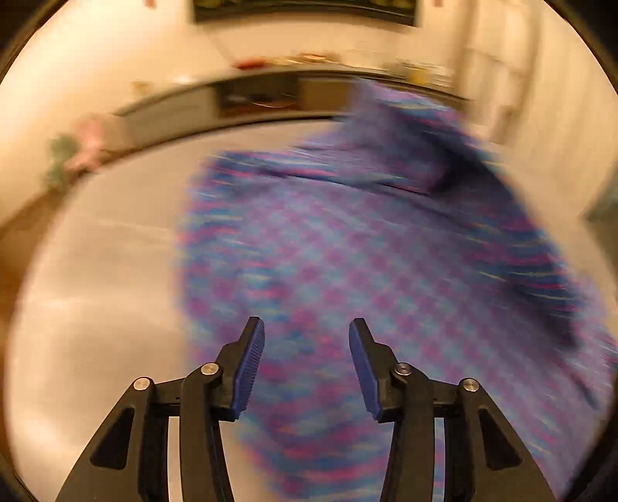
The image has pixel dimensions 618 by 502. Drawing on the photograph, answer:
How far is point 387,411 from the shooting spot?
0.059 m

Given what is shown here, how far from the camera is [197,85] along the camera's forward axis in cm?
93.8

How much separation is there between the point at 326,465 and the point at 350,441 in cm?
2.0

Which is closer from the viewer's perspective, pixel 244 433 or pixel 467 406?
pixel 467 406

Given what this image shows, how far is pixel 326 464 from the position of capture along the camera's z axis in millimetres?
94

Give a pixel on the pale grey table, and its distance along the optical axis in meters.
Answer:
(108, 294), 0.153 meters

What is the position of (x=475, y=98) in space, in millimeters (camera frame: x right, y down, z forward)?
(1249, -1210, 1054)

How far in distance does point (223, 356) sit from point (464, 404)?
8.5 cm

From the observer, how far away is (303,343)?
138 millimetres

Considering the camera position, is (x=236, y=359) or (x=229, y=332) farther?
(x=229, y=332)

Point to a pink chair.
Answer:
(93, 136)

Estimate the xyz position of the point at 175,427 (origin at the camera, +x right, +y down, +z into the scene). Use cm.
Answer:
(-7.9, 10.1, 10.2)

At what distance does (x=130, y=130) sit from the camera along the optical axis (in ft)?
3.277

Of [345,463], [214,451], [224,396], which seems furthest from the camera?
[345,463]

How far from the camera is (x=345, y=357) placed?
13.3 cm

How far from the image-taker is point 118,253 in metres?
0.180

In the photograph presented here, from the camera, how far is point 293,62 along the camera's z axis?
1.034 m

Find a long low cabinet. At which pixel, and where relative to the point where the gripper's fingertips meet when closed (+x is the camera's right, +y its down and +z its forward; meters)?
(269, 95), offset (-0.216, -1.070, 1.049)

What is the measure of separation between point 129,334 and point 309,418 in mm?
140

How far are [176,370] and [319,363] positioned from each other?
0.299 feet
